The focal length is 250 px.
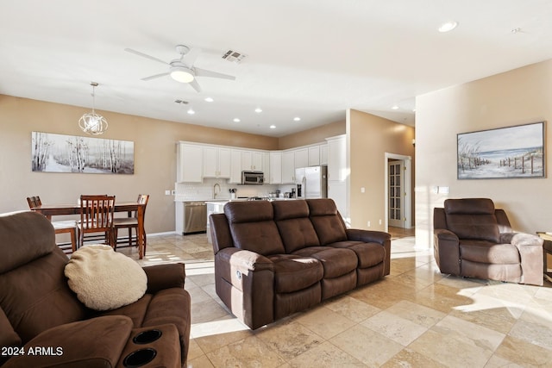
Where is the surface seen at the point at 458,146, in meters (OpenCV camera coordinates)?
(3.02, -0.61, 4.20)

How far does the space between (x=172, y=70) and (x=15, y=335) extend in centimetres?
294

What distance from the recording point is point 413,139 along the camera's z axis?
23.0 ft

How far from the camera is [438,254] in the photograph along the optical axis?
10.9 feet

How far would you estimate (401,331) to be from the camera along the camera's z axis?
80.0 inches

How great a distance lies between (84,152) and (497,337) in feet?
22.5

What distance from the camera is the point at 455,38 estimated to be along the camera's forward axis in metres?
2.94

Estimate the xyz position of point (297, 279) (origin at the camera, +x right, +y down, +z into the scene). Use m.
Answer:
(0.19, 0.83, 2.19)

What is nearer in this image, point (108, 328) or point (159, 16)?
point (108, 328)

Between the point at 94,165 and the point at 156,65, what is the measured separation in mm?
3180

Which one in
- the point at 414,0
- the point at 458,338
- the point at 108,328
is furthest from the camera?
the point at 414,0

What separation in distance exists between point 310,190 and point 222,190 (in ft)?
8.35

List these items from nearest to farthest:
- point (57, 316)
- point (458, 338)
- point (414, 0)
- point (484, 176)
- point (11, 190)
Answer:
point (57, 316) < point (458, 338) < point (414, 0) < point (484, 176) < point (11, 190)

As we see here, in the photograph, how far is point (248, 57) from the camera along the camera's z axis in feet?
11.0

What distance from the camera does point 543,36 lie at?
9.50ft

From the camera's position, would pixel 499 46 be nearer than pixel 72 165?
Yes

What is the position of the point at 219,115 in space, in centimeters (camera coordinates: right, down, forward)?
(-133, -163, 597)

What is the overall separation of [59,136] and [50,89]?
1.10 metres

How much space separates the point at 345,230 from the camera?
3.51 metres

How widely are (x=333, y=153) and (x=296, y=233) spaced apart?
3.35 metres

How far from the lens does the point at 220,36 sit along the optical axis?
2896mm

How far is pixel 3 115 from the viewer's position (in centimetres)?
456

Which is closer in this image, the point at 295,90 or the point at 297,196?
the point at 295,90
